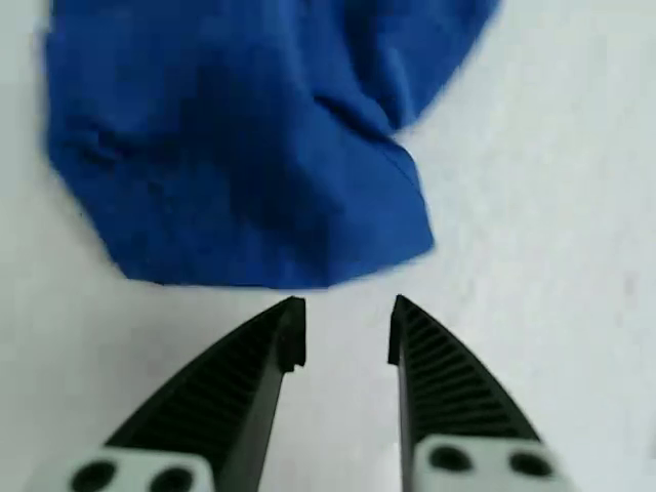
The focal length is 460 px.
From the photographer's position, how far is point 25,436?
0.210 metres

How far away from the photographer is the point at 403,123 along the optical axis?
0.181 m

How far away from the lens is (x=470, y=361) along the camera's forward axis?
0.102 meters

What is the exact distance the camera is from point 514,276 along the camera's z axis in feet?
0.611

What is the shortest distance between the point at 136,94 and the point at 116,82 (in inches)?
0.41

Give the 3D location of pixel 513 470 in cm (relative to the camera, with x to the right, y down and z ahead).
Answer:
(2.9, 3.6, 7.3)

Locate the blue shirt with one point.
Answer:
[236,144]

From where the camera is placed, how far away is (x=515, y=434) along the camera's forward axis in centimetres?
8.2

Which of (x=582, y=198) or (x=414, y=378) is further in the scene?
(x=582, y=198)

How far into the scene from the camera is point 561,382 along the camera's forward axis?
0.184 metres

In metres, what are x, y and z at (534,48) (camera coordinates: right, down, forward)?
(0.083, -0.078, 0.185)

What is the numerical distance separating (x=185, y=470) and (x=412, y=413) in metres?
0.041

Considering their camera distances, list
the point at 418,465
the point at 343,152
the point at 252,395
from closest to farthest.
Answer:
the point at 418,465, the point at 252,395, the point at 343,152

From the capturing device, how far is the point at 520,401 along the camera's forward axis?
185 millimetres

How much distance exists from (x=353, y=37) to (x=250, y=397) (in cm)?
14.0

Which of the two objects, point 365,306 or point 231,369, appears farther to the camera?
point 365,306

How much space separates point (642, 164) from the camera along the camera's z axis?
0.594 feet

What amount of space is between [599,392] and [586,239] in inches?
2.36
